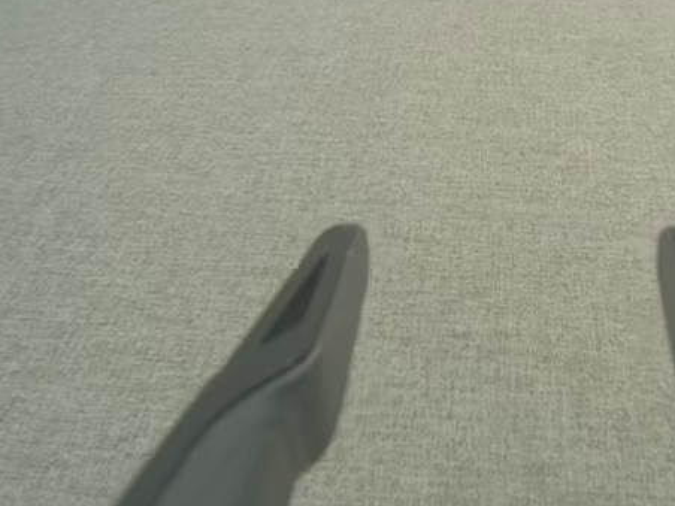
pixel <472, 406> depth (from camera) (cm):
18.8
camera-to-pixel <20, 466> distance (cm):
19.7
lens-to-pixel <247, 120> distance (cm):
29.2
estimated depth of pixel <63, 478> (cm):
19.3
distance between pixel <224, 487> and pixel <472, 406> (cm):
12.4
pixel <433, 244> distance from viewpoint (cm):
22.9
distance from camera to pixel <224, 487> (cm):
7.4
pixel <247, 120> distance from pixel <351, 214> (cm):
7.3
